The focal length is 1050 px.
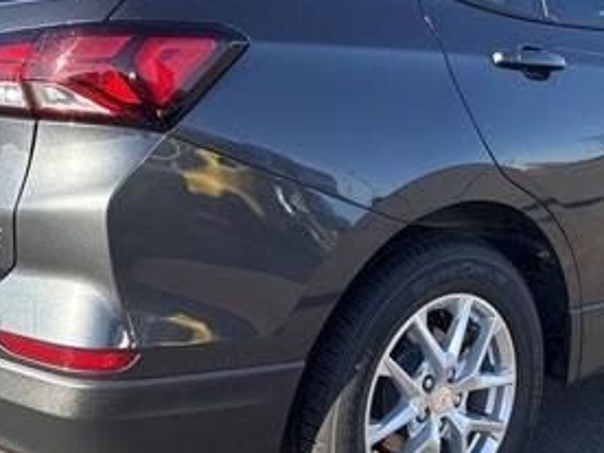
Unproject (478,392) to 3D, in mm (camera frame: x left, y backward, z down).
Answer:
(-474, -2838, 444)

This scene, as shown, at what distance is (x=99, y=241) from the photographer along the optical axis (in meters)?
2.14

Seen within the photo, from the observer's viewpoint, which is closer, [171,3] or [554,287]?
[171,3]

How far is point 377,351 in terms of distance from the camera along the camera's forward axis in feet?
8.27

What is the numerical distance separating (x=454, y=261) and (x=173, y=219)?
2.57 feet

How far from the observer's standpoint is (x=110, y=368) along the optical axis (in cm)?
219

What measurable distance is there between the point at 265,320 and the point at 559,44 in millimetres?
1182

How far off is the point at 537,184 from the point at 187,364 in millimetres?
1058

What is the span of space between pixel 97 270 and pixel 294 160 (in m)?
0.47

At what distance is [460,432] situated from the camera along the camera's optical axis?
2772mm

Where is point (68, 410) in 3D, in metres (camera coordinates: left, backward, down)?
(0.47, -2.21, 0.37)

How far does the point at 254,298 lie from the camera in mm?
2279

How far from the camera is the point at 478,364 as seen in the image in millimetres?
2769

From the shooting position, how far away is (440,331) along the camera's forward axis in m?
2.72

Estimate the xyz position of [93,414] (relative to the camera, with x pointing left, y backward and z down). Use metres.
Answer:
(0.42, -2.21, 0.38)

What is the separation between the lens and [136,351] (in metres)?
2.19

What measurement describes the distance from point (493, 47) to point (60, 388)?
134cm

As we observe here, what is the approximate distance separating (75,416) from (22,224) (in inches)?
16.0

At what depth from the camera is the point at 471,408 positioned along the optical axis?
2.84 m

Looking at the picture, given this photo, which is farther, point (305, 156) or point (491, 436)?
point (491, 436)

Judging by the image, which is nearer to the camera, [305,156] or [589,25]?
[305,156]
